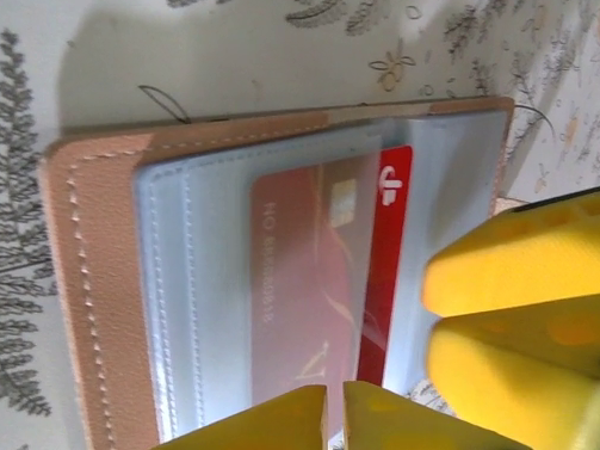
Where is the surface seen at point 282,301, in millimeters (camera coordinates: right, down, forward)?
(-4, 17, 104)

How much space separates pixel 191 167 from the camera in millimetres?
80

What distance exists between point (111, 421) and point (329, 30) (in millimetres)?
90

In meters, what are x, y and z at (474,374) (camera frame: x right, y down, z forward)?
(0.035, 0.030, 0.090)

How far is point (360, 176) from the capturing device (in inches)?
4.36

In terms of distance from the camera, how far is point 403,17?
11.9 cm

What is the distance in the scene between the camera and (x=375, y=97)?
0.12m

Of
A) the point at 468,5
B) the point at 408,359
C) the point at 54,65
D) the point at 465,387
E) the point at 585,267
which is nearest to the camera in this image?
the point at 54,65

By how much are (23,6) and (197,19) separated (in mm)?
26

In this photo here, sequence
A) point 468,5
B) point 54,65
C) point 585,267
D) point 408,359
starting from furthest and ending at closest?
1. point 408,359
2. point 468,5
3. point 585,267
4. point 54,65

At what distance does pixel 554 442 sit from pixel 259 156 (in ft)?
0.24

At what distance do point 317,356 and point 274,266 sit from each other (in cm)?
3.4

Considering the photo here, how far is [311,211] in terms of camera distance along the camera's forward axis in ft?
0.34

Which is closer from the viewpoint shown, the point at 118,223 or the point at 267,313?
the point at 118,223

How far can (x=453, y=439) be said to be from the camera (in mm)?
66

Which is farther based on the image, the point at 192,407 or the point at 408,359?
the point at 408,359

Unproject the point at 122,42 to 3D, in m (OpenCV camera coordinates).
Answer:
(-0.027, -0.028, 0.074)

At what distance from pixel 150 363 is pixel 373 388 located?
1.63 inches

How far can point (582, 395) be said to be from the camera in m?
0.07

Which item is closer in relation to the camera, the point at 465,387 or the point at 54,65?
the point at 54,65

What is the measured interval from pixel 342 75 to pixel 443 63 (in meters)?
0.04

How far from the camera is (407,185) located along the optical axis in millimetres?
126

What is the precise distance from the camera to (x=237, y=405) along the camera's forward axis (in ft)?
0.34
